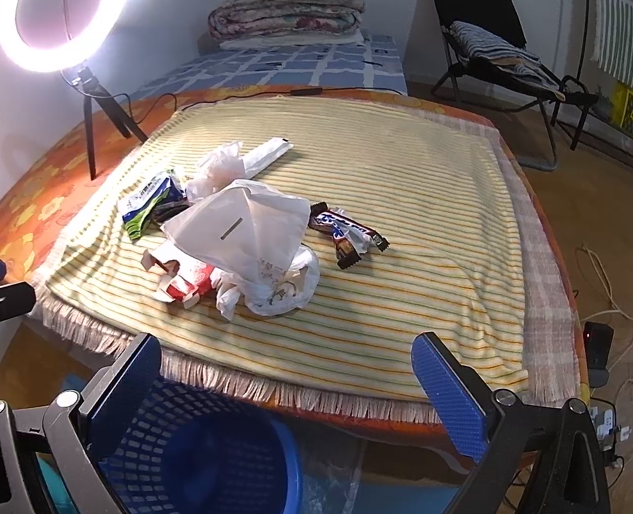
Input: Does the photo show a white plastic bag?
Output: Yes
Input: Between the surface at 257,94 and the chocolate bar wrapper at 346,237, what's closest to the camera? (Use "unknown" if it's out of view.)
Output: Pretty sure it's the chocolate bar wrapper at 346,237.
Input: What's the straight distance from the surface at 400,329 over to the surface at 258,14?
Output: Straight line: 55.5in.
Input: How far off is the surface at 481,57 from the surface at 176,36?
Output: It comes to 49.7in.
